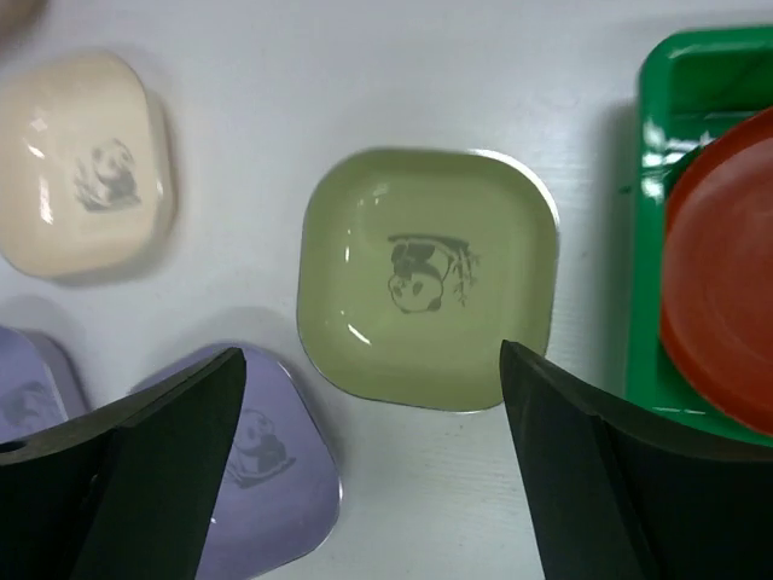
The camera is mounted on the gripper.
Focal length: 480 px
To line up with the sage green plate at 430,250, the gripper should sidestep right.
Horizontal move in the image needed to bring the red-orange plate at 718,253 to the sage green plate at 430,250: left.
